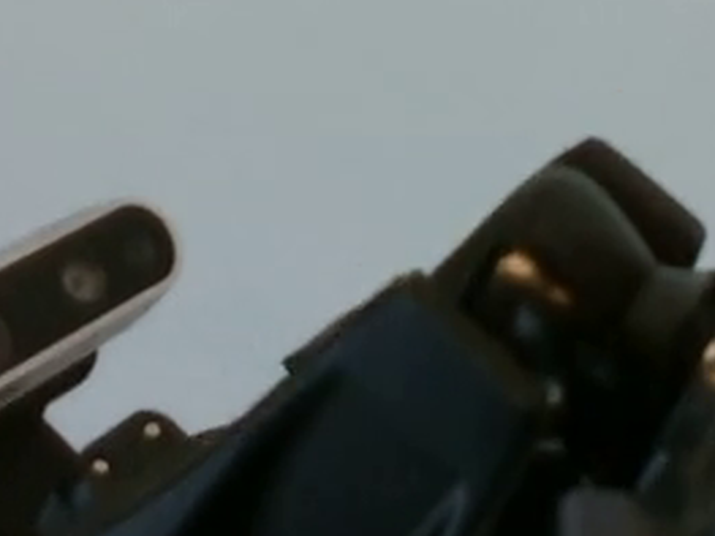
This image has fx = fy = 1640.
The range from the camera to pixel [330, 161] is 72.3 centimetres.
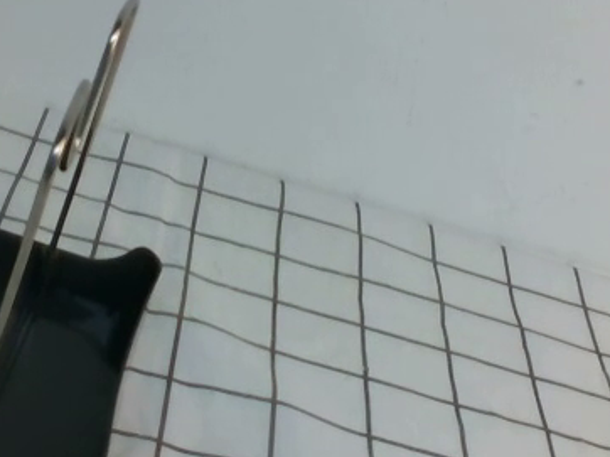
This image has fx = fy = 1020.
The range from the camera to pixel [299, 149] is 62.0 centimetres.
